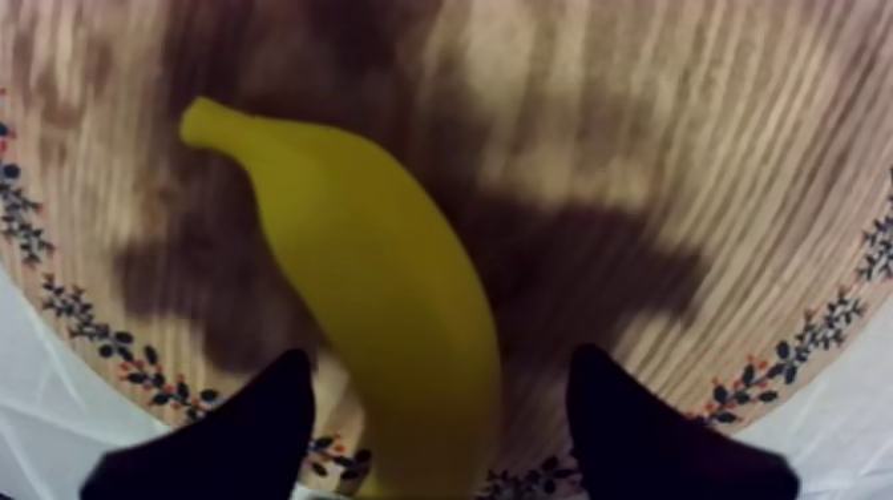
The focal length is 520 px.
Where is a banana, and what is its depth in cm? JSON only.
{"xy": [374, 261], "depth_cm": 9.3}
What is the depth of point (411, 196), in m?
0.10
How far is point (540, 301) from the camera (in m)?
0.13
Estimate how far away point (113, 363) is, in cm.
13.9
